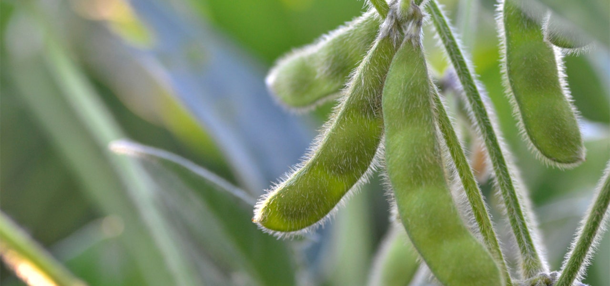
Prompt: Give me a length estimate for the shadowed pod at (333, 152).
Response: 0.045 metres

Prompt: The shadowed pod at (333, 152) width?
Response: 0.011 metres

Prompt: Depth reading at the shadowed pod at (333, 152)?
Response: 0.176 metres

